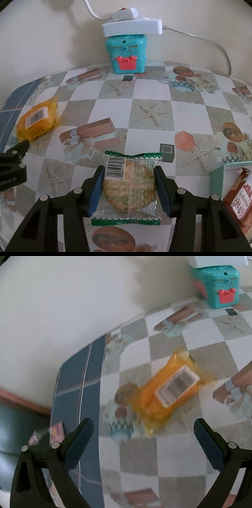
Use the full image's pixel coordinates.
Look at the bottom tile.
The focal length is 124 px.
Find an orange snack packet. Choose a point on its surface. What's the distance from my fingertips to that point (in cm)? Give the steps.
Where the fingertips would meet: at (142, 416), depth: about 13.1 cm
Orange snack packet: at (164, 394), depth: about 13.8 cm
Ahead = object depth - fingertip depth = 13.8 - 13.1 = 0.7 cm
Right of the fingertips: about 2.5 cm
Down from the fingertips: about -2.3 cm
Distance = sqrt(ahead^2 + right^2 + down^2) = sqrt(0.7^2 + 2.5^2 + (-2.3)^2) = 3.5 cm
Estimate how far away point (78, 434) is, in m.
0.078
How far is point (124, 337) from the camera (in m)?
0.272
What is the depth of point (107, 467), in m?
0.182
